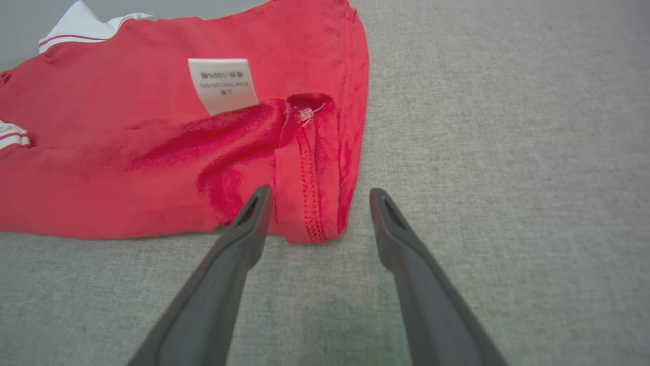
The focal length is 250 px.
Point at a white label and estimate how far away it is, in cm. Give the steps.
Position in the image: (222, 78)
Endpoints: (195, 88), (250, 75)
Size in pixels = √((250 - 195)² + (88 - 75)²) = 57 px
Physical size ≈ 2.6 cm
Depth = focal length × physical size / size in pixels = 250 × 2.6 / 57 = 11.4 cm
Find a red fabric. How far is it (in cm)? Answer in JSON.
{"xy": [140, 166], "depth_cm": 15.1}
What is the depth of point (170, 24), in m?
0.244
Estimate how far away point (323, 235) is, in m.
0.115
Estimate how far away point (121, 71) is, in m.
0.221
